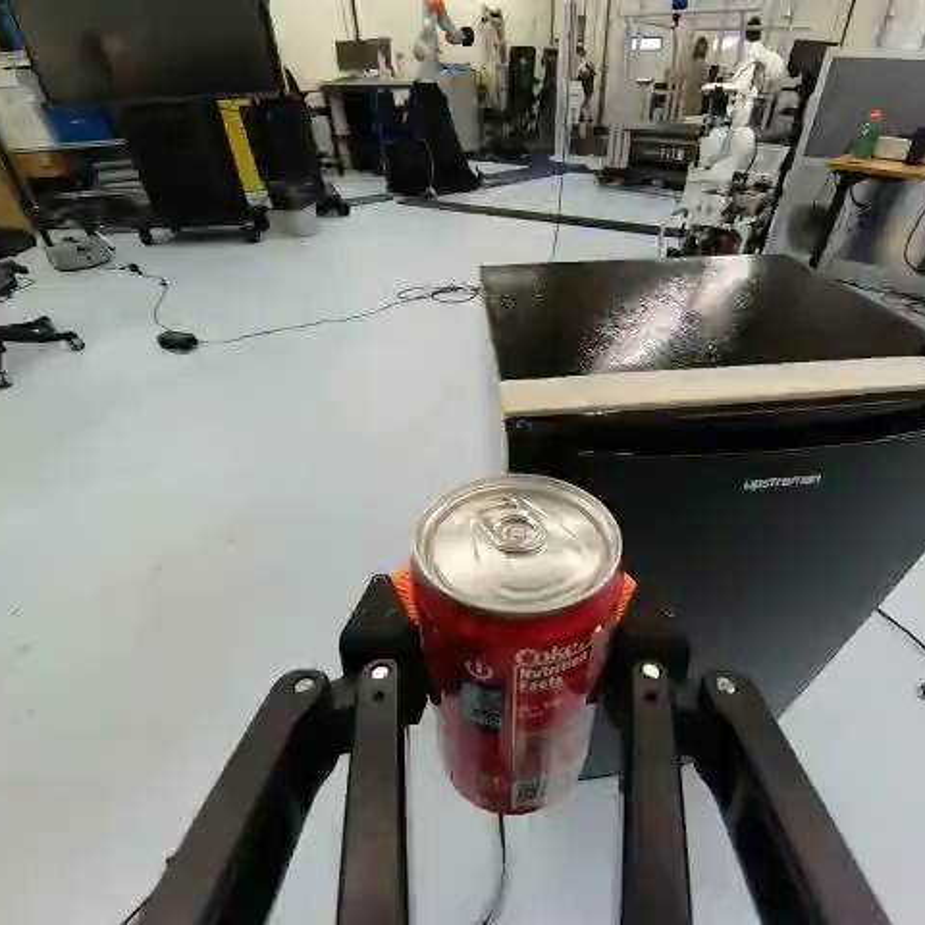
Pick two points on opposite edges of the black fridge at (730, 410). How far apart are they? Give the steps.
Real size ≈ 57.1 cm
Edge pixels: (558, 264), (911, 563)
Apparent size = √((911 - 558)² + (563 - 264)²) = 463 px
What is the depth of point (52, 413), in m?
1.789
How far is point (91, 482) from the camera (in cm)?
146.9
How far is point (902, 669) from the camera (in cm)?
106.0
